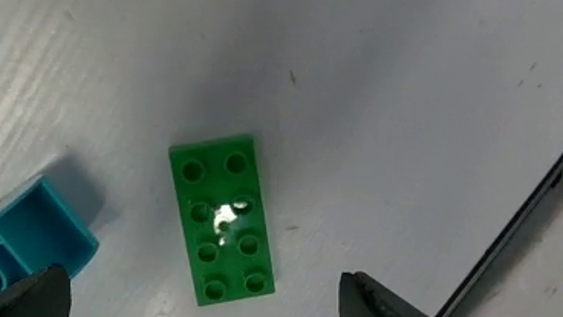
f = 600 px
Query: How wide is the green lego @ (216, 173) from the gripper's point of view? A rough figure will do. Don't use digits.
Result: three centimetres
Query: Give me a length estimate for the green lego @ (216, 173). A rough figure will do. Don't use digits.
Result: six centimetres
